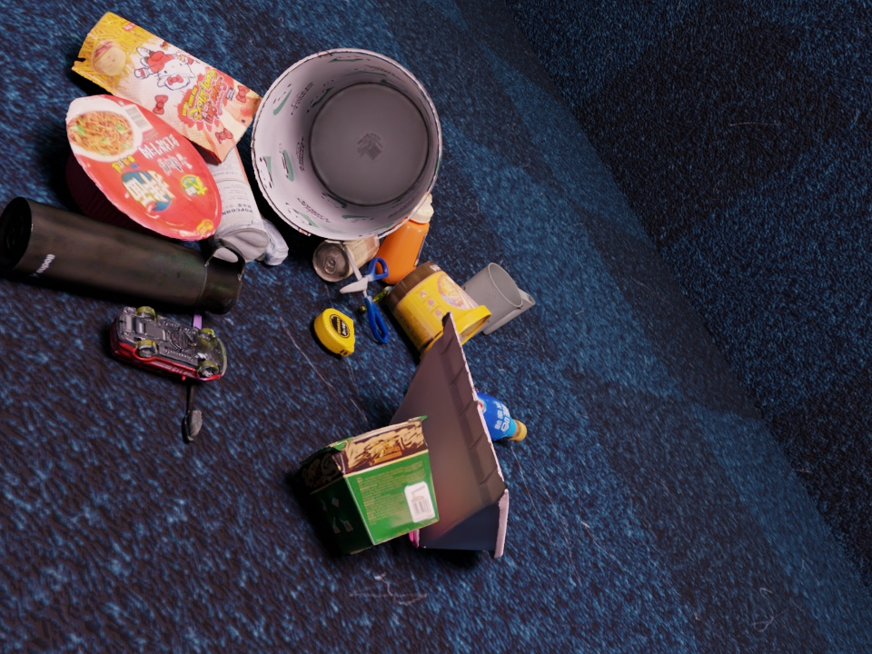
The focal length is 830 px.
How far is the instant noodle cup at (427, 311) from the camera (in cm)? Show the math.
Opposite edges: (411, 271), (467, 341)
True size ≈ 12.9 cm
Size in pixels = sqrt((467 - 411)^2 + (341 - 271)^2) = 90 px
Distance = focal length * true size / size in pixels = 830 * 12.9 / 90 = 119.0 cm
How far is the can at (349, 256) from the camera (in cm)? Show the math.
Opposite edges: (312, 259), (377, 254)
True size ≈ 9.0 cm
Size in pixels = sqrt((377 - 312)^2 + (259 - 254)^2) = 65 px
Distance = focal length * true size / size in pixels = 830 * 9.0 / 65 = 114.9 cm
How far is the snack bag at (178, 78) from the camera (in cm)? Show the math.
Opposite edges: (87, 34), (245, 131)
True size ≈ 22.2 cm
Size in pixels = sqrt((245 - 87)^2 + (131 - 34)^2) = 185 px
Distance = focal length * true size / size in pixels = 830 * 22.2 / 185 = 99.6 cm
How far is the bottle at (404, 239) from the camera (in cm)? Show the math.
Opposite edges: (431, 194), (387, 283)
True size ≈ 14.4 cm
Size in pixels = sqrt((431 - 387)^2 + (283 - 194)^2) = 99 px
Distance = focal length * true size / size in pixels = 830 * 14.4 / 99 = 120.7 cm
